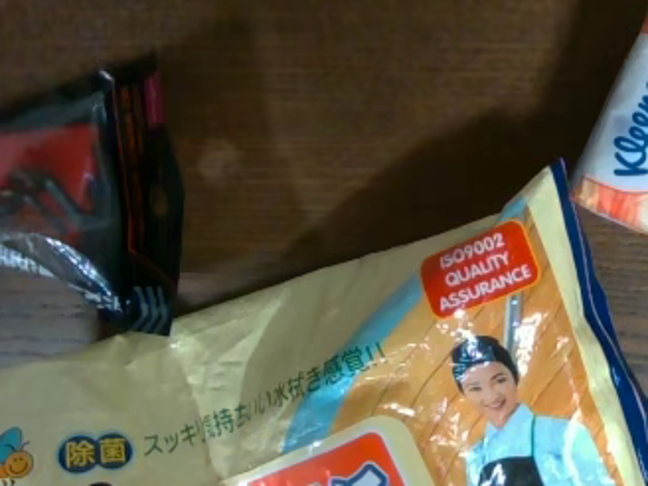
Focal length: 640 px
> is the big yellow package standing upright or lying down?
it's lying down on the brown surface.
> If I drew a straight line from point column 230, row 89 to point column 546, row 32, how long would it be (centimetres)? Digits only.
9.4
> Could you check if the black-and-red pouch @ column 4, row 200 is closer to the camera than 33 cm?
Yes
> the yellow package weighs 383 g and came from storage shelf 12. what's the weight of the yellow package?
383 g
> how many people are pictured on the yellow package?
just one
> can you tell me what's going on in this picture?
some packaged goods are sitting on a dark brown, wood-look surface. a big yellow package with japanese writing fills the bottom, with a shiny black and red packet on the left and part of a kleenex pack at the right edge.
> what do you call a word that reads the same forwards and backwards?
it's called a palindrome.
